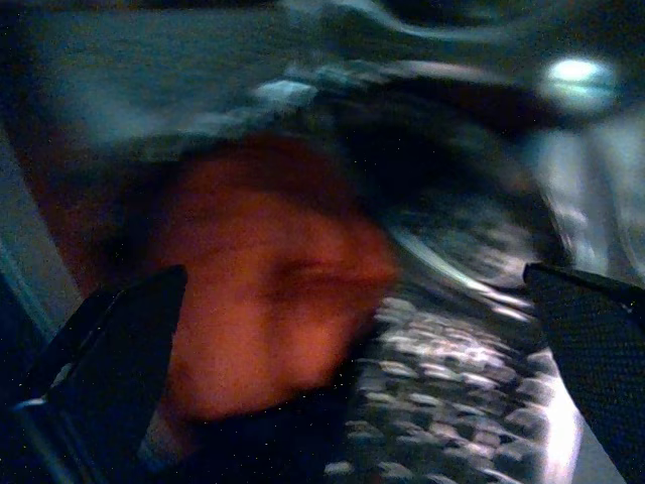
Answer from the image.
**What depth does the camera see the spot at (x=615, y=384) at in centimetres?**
7.7cm

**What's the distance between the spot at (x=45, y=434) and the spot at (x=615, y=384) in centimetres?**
10.0cm

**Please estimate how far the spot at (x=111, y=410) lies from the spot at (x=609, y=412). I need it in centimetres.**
9.7cm

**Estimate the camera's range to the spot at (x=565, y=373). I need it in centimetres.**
9.1cm

